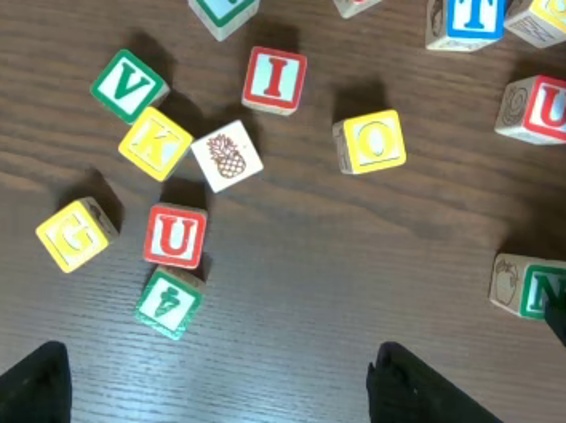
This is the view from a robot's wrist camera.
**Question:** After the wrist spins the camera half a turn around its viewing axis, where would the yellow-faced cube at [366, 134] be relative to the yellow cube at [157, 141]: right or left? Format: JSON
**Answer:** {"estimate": "left"}

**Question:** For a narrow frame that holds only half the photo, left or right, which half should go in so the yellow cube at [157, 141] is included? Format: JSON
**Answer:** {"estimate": "left"}

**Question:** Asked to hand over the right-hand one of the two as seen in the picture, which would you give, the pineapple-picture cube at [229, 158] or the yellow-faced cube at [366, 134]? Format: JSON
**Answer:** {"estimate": "the yellow-faced cube"}

